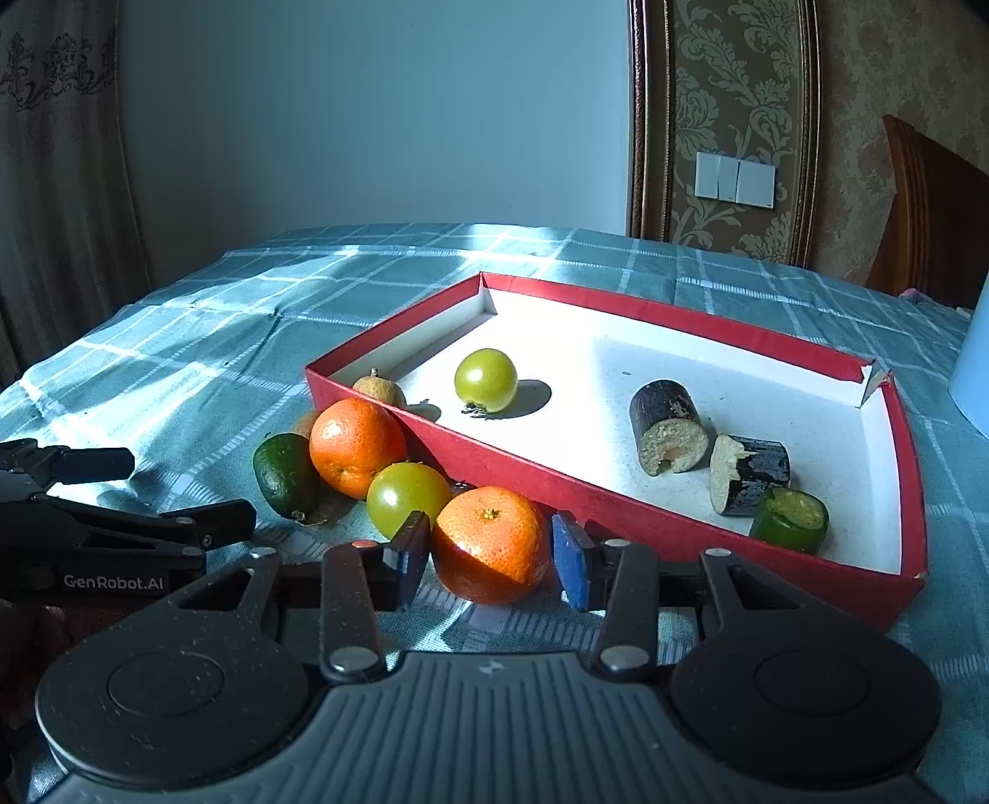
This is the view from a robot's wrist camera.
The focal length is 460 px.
Give me the width of the green tomato, please. Approximately 3.4 cm.
I'm wondering how far the green tomato at pixel column 487, row 379 is from the red box at pixel column 560, row 489. Close to 8.7 cm.
Which one is more in the foreground, the green tomato or the red box? The red box sits closer.
Checking: how far is the short green chunk from my camera right now? Looks like 14.3 cm.
